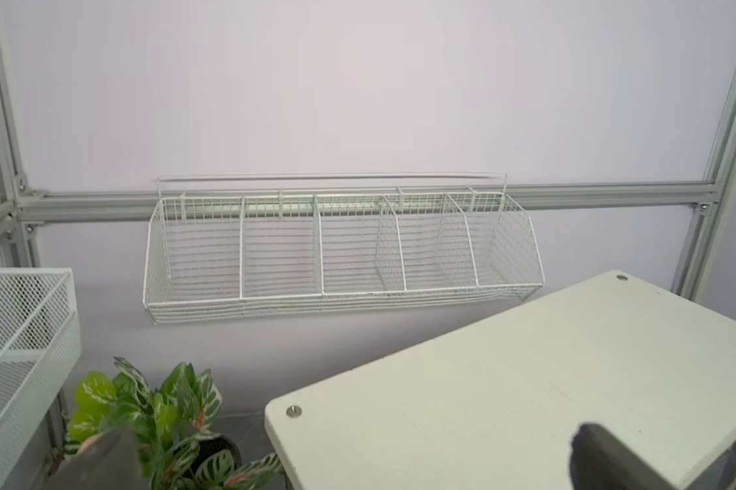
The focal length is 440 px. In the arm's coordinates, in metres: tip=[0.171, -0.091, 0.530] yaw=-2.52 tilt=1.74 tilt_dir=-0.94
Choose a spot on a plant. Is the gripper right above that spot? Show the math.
Plant: at (171, 413)
Going straight down, the gripper lands: below the image
Offset right in the image ≈ -0.151 m
Offset up in the image ≈ 0.265 m
Image right, in the arm's axes = (cos(yaw), sin(yaw)) = (cos(-2.52), sin(-2.52)) = (-0.813, -0.582)
Image up, in the arm's axes = (-sin(yaw), cos(yaw)) = (0.582, -0.813)
Move = offset right × image right + offset up × image up = -0.151 × (-0.813, -0.582) + 0.265 × (0.582, -0.813) = (0.277, -0.128) m
Target = tip + move = (0.171, -0.091) + (0.277, -0.128) = (0.448, -0.219) m
Distance to move = √(0.277² + (-0.128)²) = 0.305 m
Lined up (within 0.02 m)? 0.305 ≥ 0.02, so no
